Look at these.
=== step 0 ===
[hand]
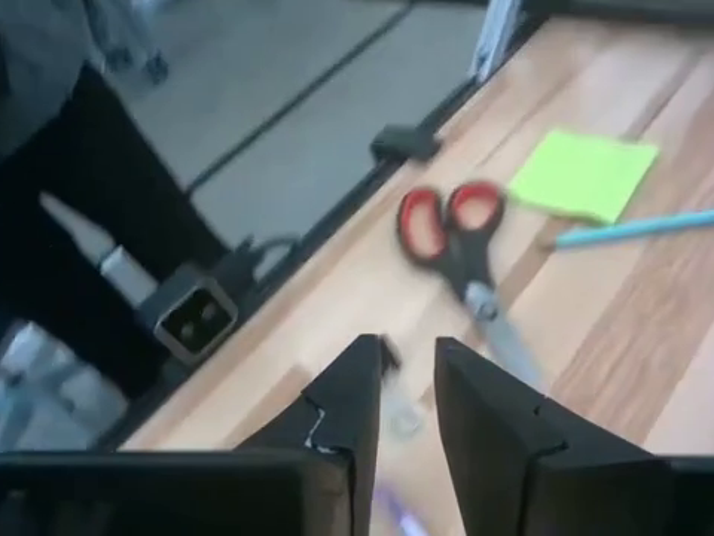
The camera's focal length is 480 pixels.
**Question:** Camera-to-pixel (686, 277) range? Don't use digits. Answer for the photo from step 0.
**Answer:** Two hundred sixty-four millimetres

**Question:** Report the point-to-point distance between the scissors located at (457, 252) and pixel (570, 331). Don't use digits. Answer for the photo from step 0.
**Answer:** Eighty-three millimetres

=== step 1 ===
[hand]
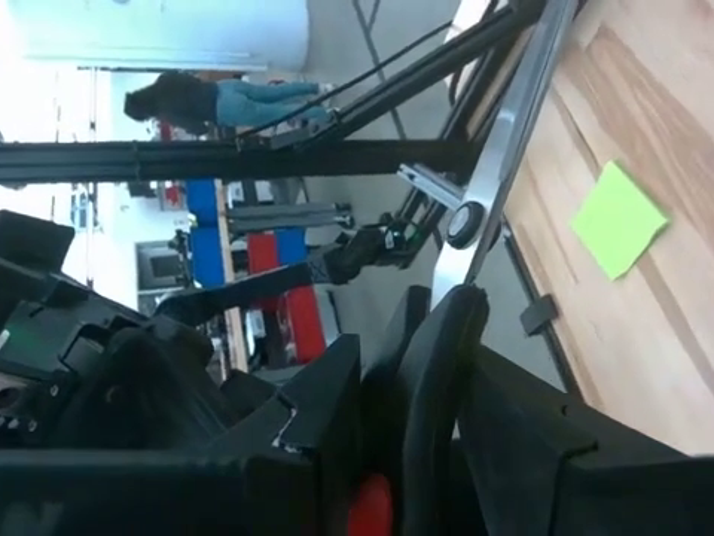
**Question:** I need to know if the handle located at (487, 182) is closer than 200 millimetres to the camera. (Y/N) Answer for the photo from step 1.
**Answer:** Y

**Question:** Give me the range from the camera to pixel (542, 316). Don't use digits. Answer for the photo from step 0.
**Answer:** Two hundred seventy-six millimetres

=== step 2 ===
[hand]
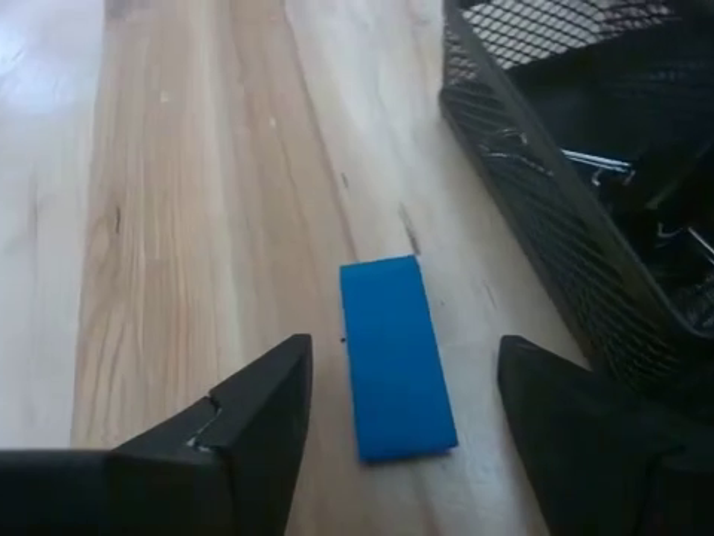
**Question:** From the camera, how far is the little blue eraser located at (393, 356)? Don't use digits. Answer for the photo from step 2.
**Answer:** One hundred eight millimetres

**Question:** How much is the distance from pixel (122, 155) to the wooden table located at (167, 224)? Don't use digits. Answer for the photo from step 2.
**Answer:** Thirty-six millimetres

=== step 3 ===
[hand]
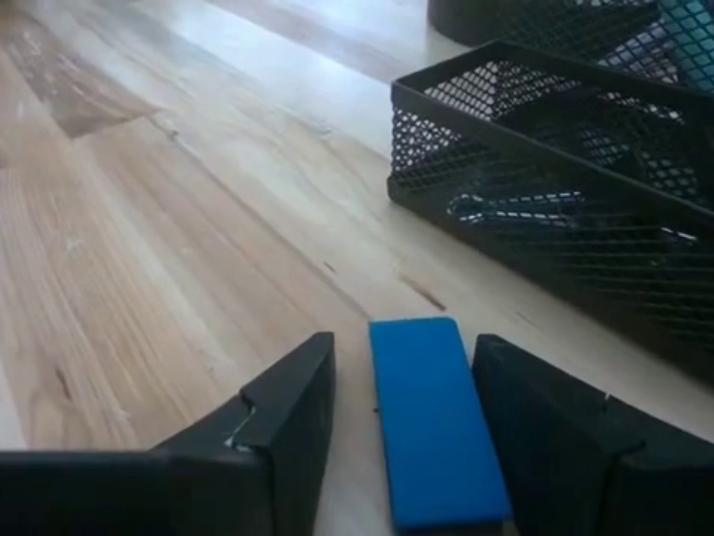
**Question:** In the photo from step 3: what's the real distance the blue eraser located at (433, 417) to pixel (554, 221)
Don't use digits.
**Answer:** Fifty-seven millimetres

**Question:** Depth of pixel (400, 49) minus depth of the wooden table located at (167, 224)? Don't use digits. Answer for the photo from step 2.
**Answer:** Twenty-nine millimetres

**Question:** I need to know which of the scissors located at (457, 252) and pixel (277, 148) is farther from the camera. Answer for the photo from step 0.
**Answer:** Pixel (277, 148)

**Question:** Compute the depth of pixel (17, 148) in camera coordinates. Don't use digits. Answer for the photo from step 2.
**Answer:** One hundred sixty-six millimetres

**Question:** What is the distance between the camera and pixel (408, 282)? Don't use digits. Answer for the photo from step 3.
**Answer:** One hundred twenty-five millimetres

